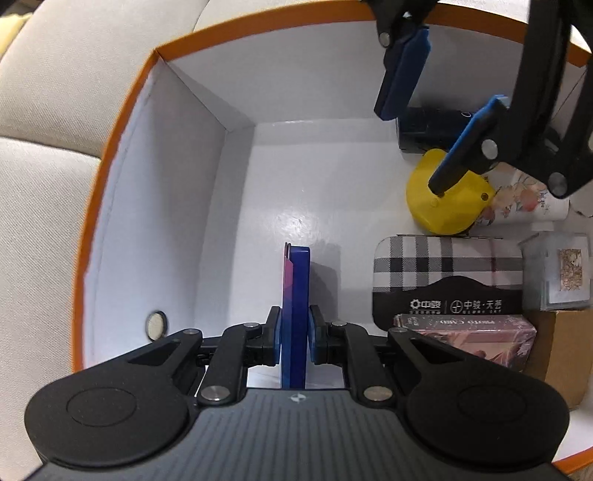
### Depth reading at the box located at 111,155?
12.5 cm

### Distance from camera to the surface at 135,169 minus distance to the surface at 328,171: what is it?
-5.0 cm

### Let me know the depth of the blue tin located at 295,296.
12.6 cm

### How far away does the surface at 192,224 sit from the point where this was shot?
20.6 cm

